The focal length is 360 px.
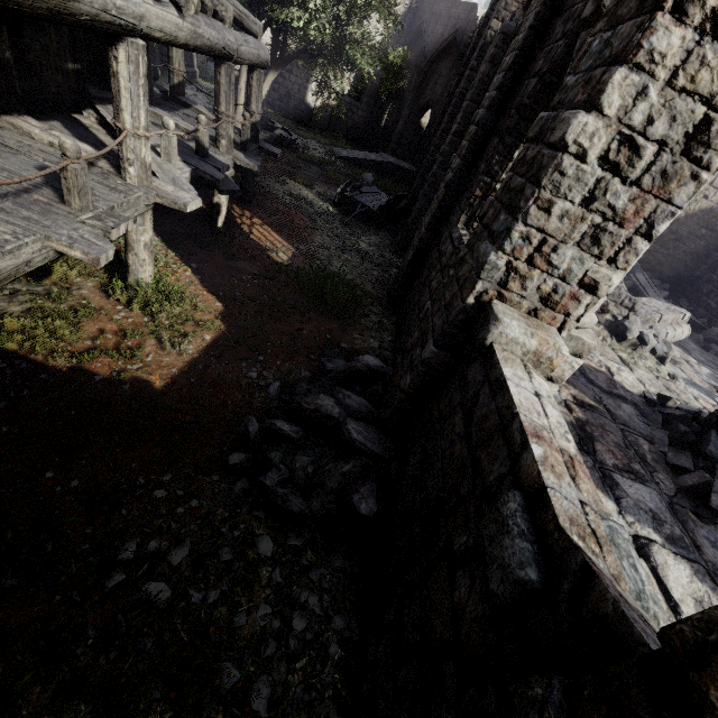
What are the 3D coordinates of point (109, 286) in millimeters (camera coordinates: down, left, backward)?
(-1354, 4672, -6719)

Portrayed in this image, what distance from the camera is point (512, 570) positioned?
210cm

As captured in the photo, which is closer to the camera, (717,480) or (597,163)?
(597,163)

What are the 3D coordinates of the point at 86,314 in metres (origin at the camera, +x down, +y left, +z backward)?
(-0.73, 4.50, -5.93)

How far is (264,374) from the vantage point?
6398 mm

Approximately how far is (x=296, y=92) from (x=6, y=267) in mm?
29852

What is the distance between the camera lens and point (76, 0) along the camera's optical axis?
3.55 m

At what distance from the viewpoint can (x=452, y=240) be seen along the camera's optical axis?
23.5 ft

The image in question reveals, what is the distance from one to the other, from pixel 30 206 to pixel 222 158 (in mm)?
5339

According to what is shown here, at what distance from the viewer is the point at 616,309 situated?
31.2 ft

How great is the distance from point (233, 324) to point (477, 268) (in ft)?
16.3

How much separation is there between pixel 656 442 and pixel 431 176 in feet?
33.9

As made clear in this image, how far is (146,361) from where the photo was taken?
572 cm

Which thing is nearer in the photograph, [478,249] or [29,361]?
[478,249]

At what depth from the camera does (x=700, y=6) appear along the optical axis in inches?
104

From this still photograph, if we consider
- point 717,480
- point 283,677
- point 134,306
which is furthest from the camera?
point 134,306

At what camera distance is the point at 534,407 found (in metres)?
3.04

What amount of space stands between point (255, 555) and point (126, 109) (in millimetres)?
6066

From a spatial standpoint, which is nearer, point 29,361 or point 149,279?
point 29,361

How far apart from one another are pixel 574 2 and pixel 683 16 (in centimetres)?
445

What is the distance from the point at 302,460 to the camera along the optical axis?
504 centimetres

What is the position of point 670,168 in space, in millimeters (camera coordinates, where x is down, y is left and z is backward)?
(-1690, -2768, -3191)

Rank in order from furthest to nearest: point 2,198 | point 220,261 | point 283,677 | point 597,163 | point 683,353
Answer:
point 683,353 → point 220,261 → point 2,198 → point 283,677 → point 597,163
